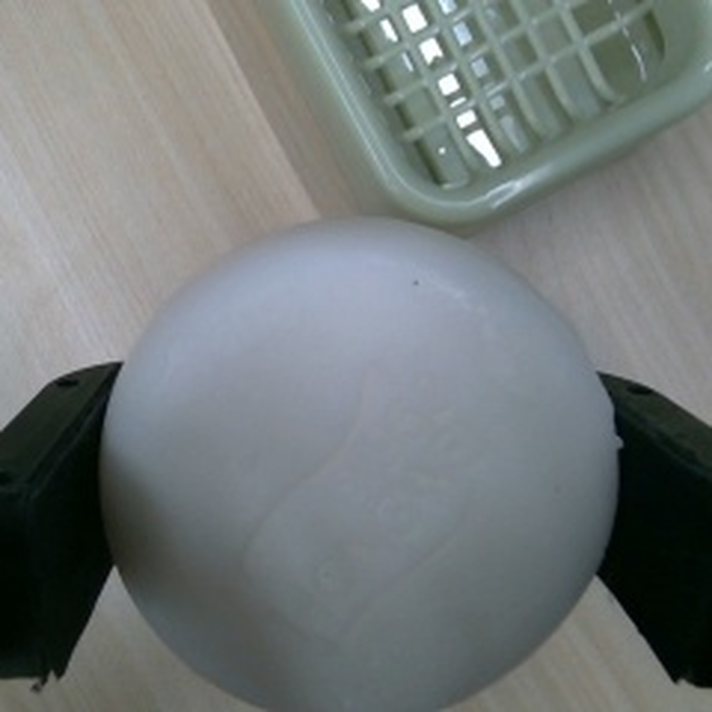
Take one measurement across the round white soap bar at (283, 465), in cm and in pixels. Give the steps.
Actual span ≈ 6.3 cm
Endpoints: (102, 465), (615, 465)
Span in pixels = 615 - 102 = 513 px
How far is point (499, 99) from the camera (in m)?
0.157
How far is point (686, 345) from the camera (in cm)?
17.2
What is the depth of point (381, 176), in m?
0.141
